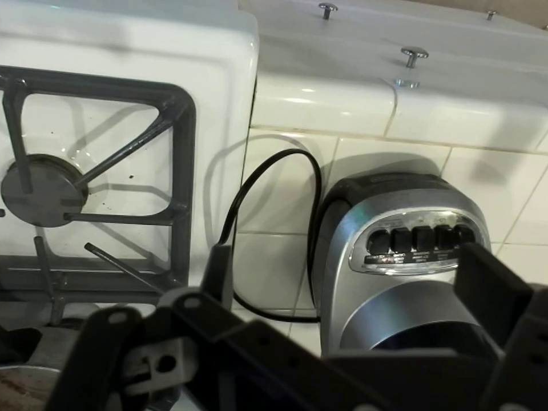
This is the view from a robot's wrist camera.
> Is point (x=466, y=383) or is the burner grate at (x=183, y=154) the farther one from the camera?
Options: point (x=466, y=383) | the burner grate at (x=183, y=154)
the burner grate at (x=183, y=154)
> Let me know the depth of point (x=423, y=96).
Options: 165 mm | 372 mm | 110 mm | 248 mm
372 mm
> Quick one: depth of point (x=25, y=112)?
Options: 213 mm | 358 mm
358 mm
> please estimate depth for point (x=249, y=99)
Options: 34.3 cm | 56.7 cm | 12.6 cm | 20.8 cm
34.3 cm
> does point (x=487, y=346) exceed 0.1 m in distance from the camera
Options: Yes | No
Yes
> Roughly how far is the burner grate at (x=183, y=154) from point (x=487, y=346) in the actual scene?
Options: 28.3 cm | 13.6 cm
28.3 cm
